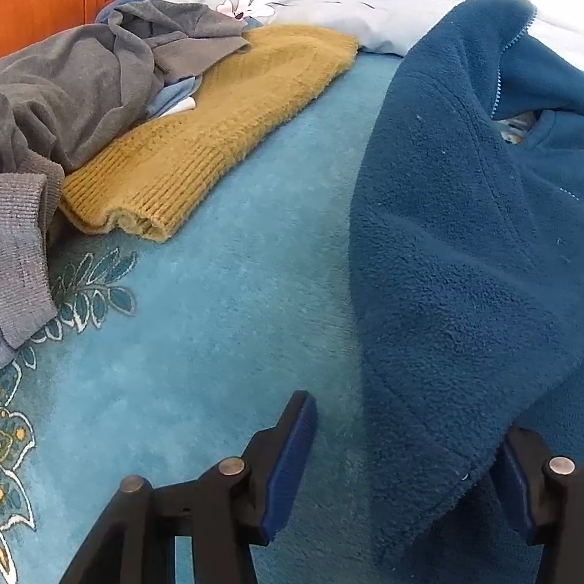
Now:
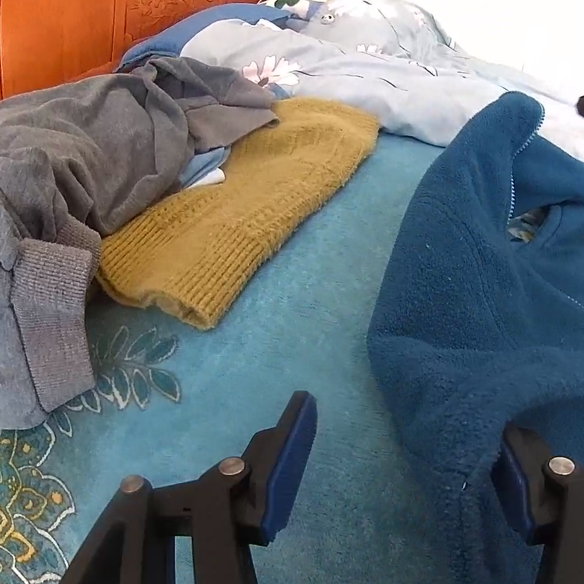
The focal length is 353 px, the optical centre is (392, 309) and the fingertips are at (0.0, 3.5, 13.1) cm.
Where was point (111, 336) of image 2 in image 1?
[77, 265]
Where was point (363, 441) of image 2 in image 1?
[319, 340]
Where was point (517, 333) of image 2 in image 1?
[518, 221]
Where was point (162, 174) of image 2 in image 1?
[127, 105]
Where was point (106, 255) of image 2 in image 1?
[71, 188]
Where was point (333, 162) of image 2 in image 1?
[305, 76]
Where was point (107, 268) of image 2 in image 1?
[73, 200]
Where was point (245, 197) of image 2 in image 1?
[212, 115]
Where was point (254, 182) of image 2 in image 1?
[223, 103]
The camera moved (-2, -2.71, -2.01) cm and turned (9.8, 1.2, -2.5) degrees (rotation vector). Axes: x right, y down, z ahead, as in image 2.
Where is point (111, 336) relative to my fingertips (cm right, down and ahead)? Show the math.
In image 1: (77, 265)
Lens distortion: too large to triangulate
Depth ≈ 17.0 cm
Right of the camera ≈ -17.7 cm
Down from the camera ≈ 1.7 cm
From the fingertips = (right, down, depth) - fingertips = (-17.7, 1.7, 17.0) - (0.0, 3.5, 13.1) = (-17.7, -1.8, 3.9) cm
Between the fingers? no
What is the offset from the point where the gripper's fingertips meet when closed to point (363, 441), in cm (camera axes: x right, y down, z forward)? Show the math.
In image 1: (319, 340)
Lens distortion: small
Corrected for the turn = (319, 340) rotated by (-9.8, -1.2, 2.5) degrees = (306, 399)
Parallax in x = 306 - 363 = -57 px
Pixels from centre = 306 - 392 = -86 px
Depth = (focal length · move right - pixels from centre · move ahead) / parallax = (353 · (-2) - (-86) · (-2.01)) / (-57) = (-706 - 172.86) / (-57) = -878.86 / (-57) = 15.4 cm
Right of the camera ≈ -1.4 cm
Down from the camera ≈ 6.1 cm
From the fingertips = (right, down, depth) - fingertips = (-1.4, 6.1, 15.4) - (0.0, 3.5, 13.1) = (-1.4, 2.6, 2.3) cm
Between the fingers? no
